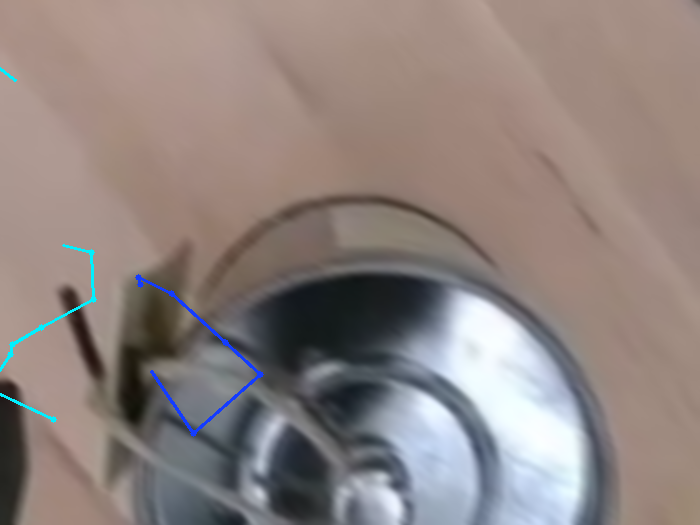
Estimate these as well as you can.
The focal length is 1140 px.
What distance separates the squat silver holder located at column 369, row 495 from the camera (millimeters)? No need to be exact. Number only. 167
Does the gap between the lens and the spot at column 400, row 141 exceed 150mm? yep
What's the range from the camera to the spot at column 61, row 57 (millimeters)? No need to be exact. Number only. 255
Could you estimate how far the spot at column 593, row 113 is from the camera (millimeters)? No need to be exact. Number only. 260
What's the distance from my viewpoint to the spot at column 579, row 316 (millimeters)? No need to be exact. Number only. 266
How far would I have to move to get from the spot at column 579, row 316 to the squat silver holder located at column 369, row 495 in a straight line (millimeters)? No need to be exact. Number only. 113
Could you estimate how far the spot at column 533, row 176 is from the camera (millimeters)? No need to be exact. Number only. 262
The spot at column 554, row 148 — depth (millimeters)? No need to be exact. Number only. 261
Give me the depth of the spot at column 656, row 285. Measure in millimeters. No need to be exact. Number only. 266
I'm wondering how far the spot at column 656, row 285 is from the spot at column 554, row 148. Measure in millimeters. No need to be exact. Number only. 40
